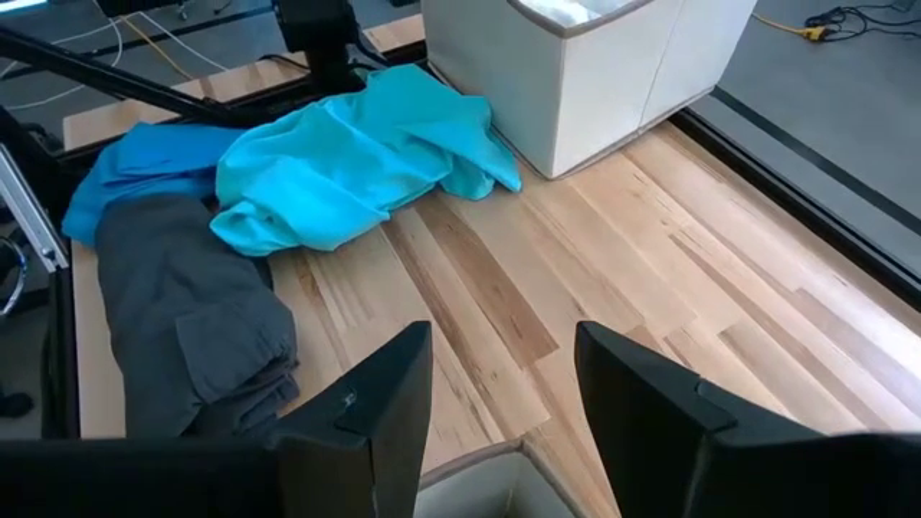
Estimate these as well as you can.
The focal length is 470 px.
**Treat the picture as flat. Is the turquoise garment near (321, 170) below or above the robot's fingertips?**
The turquoise garment near (321, 170) appears above the robot's fingertips in the picture.

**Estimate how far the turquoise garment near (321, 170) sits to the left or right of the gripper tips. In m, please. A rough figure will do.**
For the turquoise garment near (321, 170): 0.17 m left.

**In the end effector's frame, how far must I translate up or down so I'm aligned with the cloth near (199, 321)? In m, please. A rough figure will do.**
The gripper should go 0.12 m down.

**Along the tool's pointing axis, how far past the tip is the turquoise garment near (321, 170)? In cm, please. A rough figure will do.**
Estimated 41 cm.

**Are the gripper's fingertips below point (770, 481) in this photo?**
No.

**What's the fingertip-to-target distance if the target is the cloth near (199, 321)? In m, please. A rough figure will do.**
Close to 0.35 m.

